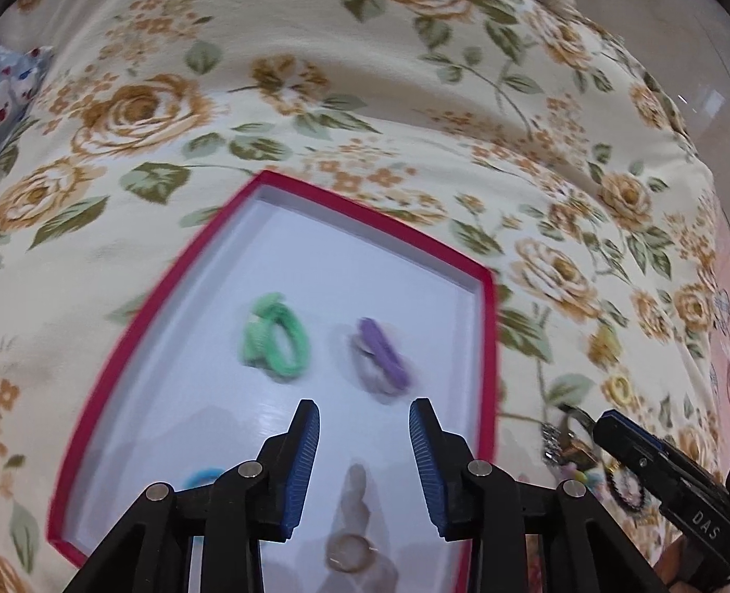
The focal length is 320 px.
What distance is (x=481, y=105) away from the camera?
394 mm

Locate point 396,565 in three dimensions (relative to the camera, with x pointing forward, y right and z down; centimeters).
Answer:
(12.9, 1.8, 14.6)

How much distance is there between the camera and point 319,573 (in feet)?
0.38

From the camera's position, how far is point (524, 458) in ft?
0.63

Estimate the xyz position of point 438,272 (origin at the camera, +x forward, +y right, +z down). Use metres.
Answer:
(0.270, 0.062, -0.021)

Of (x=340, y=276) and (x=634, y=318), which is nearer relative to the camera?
(x=340, y=276)

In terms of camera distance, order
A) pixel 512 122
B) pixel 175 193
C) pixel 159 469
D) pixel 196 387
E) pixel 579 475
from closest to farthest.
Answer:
pixel 159 469 → pixel 196 387 → pixel 579 475 → pixel 175 193 → pixel 512 122

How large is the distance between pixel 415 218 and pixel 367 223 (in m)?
0.08

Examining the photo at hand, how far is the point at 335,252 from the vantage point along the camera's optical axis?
0.24 m

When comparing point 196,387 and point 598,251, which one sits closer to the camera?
point 196,387

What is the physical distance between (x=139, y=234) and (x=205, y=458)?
189 millimetres

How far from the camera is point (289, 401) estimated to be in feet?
0.56

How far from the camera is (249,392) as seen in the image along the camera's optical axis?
164 millimetres

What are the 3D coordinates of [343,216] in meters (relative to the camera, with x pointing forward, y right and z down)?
(0.252, -0.017, -0.064)

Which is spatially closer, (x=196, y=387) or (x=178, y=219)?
(x=196, y=387)

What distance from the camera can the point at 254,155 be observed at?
305 mm

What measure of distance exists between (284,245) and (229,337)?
0.08 m

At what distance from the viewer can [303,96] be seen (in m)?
0.35

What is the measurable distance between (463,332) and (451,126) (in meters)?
0.34

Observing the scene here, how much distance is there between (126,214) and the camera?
22.0 centimetres

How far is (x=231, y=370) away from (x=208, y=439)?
4.2cm

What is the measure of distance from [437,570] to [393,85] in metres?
0.50

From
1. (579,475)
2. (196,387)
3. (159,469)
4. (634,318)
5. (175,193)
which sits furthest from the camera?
(634,318)
